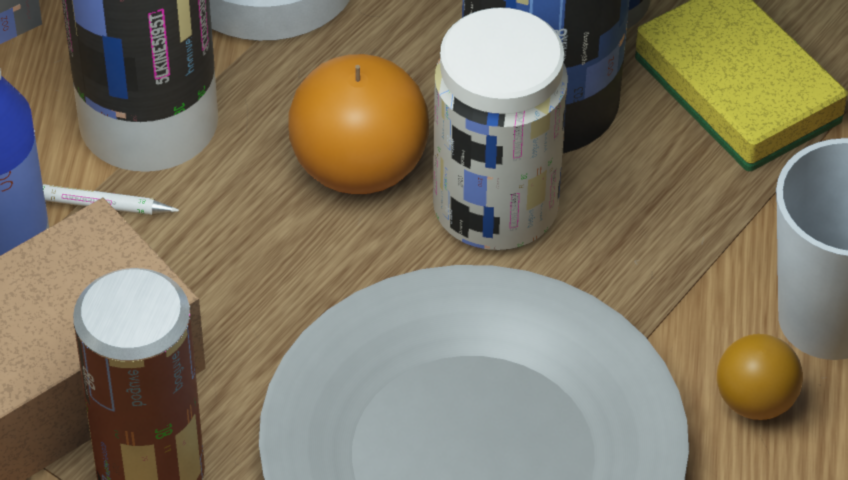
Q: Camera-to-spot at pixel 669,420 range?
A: about 1.4 m
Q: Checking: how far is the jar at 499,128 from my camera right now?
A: about 1.4 m
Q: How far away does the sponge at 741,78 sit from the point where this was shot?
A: about 1.5 m
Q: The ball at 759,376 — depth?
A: about 1.4 m
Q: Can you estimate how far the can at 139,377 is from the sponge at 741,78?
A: about 0.4 m
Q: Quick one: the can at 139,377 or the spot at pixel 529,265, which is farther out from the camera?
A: the spot at pixel 529,265
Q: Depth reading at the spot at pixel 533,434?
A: about 1.4 m
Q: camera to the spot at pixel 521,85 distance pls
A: about 1.4 m
